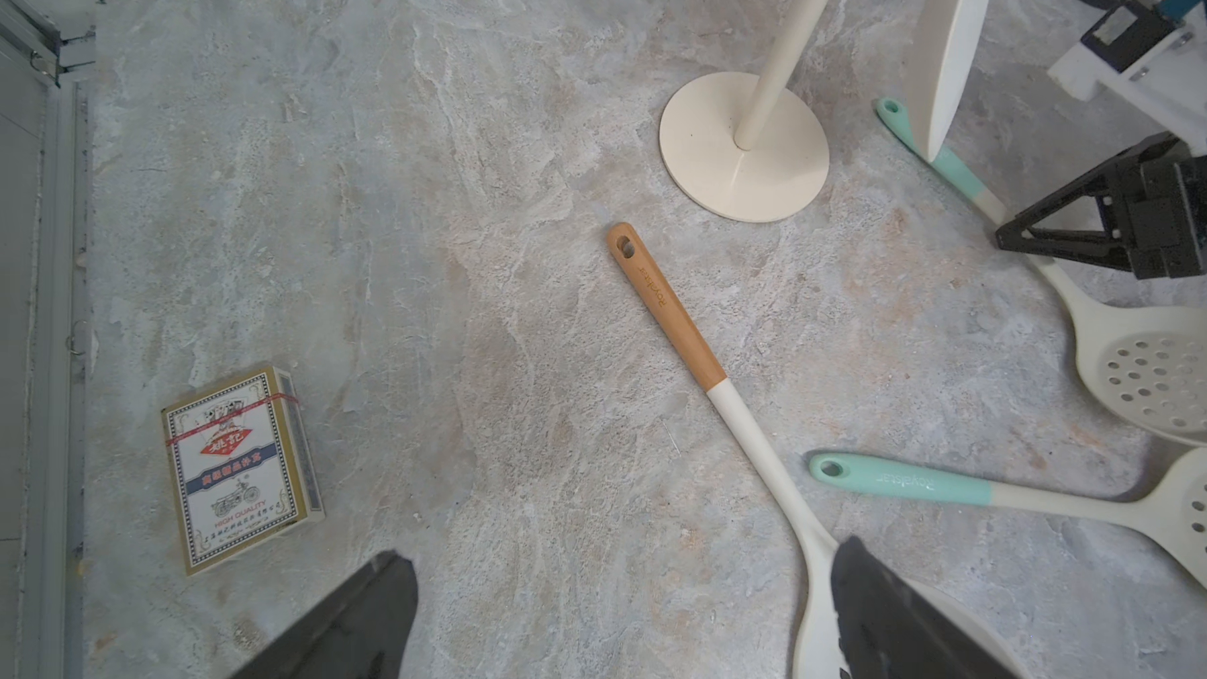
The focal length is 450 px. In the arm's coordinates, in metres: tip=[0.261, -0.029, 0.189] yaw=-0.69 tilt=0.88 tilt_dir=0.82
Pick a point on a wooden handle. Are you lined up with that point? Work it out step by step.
Wooden handle: at (628, 250)
Going straight down, the gripper lands at: (603, 537)
Gap right in the picture ~ 0.013 m
Gap up in the picture ~ 0.168 m
Picture right, in the arm's axes = (cos(yaw), sin(yaw)) = (cos(-0.69), sin(-0.69)) = (0.771, -0.637)
Picture up, in the arm's axes = (-sin(yaw), cos(yaw)) = (0.637, 0.771)
Move = gap right * picture right + gap up * picture up = 0.013 * (0.771, -0.637) + 0.168 * (0.637, 0.771) = (0.117, 0.121) m
New position = tip + move = (0.261, -0.029) + (0.117, 0.121) = (0.378, 0.092) m
Distance to move = sqrt(0.117**2 + 0.121**2) = 0.168 m
Lined up (within 0.02 m)? 0.168 >= 0.02, so no
